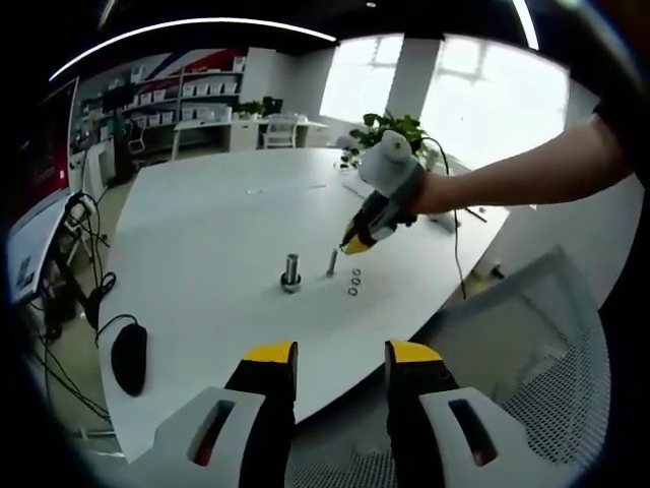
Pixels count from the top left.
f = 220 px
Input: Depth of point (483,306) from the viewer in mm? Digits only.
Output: 296
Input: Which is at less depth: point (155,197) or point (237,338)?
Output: point (237,338)
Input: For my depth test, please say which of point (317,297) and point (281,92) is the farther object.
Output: point (281,92)
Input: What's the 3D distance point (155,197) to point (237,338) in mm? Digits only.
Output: 588
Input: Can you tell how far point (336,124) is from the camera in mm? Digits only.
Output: 3662
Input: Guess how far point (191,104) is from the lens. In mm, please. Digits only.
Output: 3182
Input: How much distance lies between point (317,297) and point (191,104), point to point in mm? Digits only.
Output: 5406
